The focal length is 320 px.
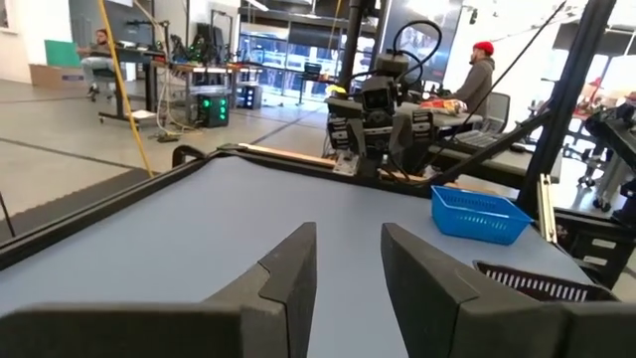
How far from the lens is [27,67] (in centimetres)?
482.4

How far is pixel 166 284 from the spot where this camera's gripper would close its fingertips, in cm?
31.5

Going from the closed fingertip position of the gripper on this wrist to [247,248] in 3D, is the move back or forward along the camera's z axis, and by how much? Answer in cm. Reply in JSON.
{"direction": "forward", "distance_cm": 33.2}

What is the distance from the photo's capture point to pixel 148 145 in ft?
12.198

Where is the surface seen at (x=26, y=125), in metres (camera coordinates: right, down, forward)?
(-3.446, -0.660, 3.727)

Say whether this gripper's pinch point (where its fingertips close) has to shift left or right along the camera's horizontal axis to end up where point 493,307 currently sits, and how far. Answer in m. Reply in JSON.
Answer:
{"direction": "right", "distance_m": 0.018}

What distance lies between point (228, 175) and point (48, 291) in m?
0.401

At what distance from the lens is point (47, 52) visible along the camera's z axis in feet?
15.890

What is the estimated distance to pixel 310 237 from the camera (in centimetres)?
9.0

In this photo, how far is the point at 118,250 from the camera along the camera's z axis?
15.64 inches

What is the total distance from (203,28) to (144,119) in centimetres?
155.4

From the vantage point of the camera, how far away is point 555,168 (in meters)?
0.771

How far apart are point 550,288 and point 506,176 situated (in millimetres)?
606

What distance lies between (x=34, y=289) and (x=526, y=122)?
32.68 inches

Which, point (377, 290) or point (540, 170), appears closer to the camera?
point (377, 290)

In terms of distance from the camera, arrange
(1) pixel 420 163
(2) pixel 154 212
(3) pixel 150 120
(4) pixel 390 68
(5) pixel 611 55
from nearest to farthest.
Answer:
(2) pixel 154 212
(4) pixel 390 68
(1) pixel 420 163
(5) pixel 611 55
(3) pixel 150 120

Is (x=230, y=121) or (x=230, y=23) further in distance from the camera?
(x=230, y=121)

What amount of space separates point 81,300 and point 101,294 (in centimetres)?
1.7

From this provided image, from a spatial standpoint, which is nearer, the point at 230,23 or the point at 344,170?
the point at 344,170

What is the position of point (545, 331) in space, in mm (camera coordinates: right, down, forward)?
(27, 18, 38)

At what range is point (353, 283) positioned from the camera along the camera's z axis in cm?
40.0

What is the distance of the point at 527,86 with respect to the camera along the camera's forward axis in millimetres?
4018

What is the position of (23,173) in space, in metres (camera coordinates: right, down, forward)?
(-2.397, -0.070, 2.566)

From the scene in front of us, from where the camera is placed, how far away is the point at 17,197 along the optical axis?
2205 millimetres

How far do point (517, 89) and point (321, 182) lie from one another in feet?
14.221

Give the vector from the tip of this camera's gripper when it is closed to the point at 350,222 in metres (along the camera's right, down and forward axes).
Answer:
(0.042, 0.051, 0.455)

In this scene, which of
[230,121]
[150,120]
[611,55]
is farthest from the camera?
[230,121]
